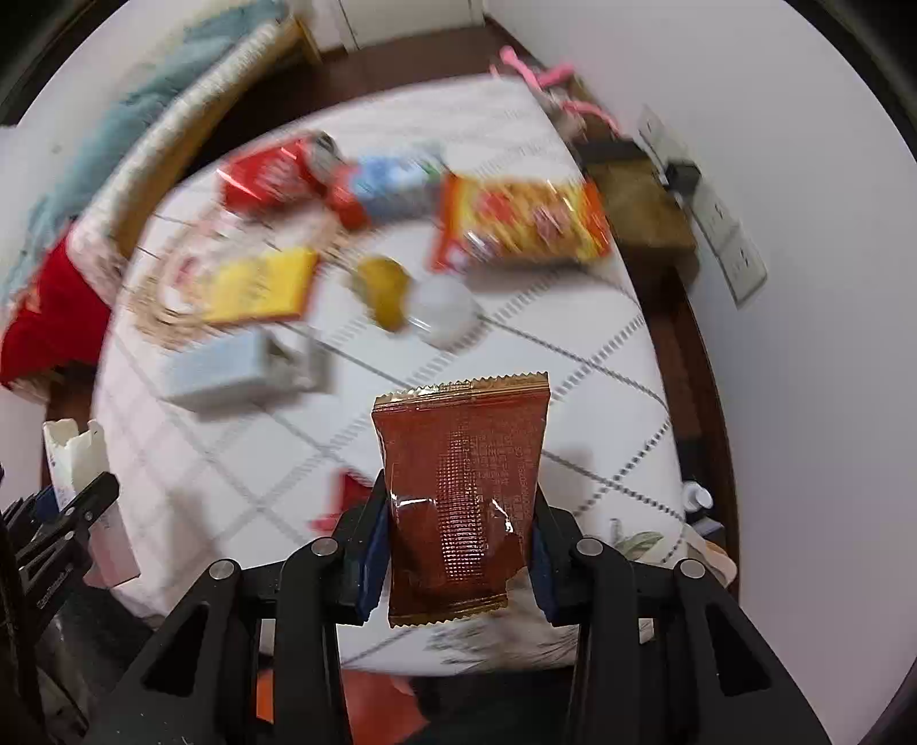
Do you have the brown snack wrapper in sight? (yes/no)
Yes.
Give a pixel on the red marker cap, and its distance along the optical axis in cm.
Not in view.
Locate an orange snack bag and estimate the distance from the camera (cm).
column 522, row 224, 19.3 cm
